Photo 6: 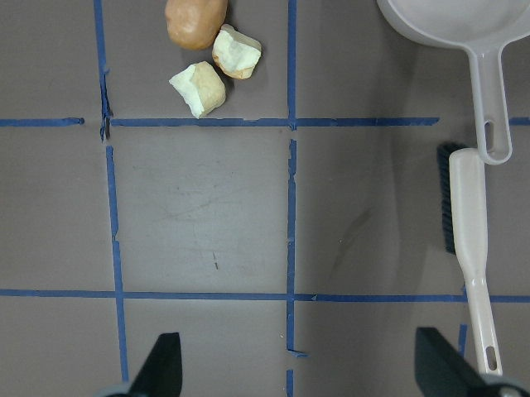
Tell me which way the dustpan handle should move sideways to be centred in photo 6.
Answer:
left
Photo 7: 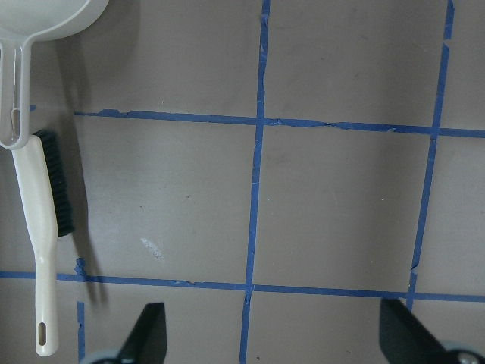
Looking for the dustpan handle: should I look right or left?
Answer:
left
